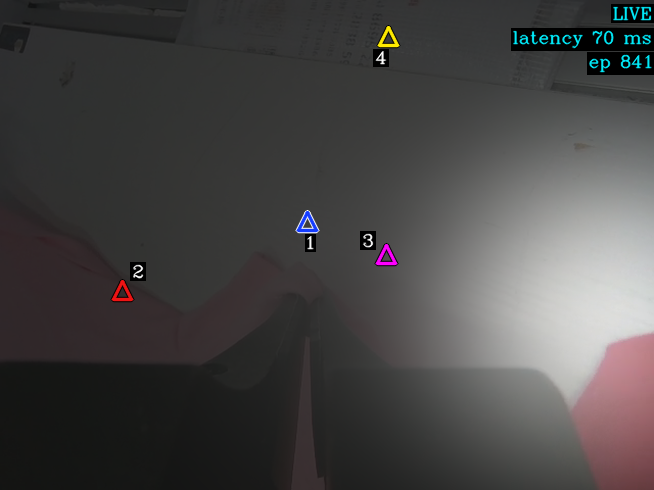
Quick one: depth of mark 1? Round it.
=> about 0.24 meters
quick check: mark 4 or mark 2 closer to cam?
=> mark 4
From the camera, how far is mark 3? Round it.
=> about 0.21 meters
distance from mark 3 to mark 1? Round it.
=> about 0.06 meters
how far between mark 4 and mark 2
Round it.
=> about 0.27 meters
